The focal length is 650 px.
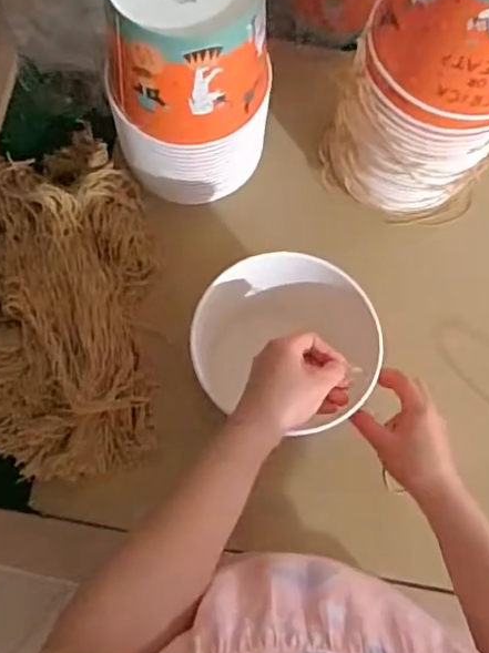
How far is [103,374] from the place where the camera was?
2.079 ft

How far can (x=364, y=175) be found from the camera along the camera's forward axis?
0.706 meters

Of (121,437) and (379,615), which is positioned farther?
(121,437)

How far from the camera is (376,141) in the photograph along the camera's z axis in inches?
25.65

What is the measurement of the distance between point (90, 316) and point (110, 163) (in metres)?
0.187

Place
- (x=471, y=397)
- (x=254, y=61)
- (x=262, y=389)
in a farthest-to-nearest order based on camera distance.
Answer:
(x=471, y=397) > (x=254, y=61) > (x=262, y=389)

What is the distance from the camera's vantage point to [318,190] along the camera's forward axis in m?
0.742

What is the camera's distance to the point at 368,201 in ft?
2.394

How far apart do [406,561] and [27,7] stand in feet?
2.359

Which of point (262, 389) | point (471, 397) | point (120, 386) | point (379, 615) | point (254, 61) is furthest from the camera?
point (471, 397)

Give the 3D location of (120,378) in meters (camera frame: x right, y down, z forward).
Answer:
(-0.126, 0.053, 0.647)

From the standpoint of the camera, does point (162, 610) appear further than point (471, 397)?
No

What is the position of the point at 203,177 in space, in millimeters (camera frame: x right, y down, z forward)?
(-45, -161, 701)

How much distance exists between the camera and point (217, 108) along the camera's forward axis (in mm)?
583

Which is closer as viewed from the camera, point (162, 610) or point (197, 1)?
point (162, 610)

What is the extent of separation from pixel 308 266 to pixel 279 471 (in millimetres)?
217

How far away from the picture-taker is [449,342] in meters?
0.728

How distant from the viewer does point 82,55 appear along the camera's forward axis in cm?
76.0

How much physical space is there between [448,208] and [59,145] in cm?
45.4

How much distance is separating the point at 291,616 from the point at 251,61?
446 mm

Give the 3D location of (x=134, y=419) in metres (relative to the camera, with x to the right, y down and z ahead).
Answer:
(-0.114, 0.096, 0.663)

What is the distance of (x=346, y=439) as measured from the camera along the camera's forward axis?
67.5 centimetres

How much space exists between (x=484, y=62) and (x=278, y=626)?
442 mm
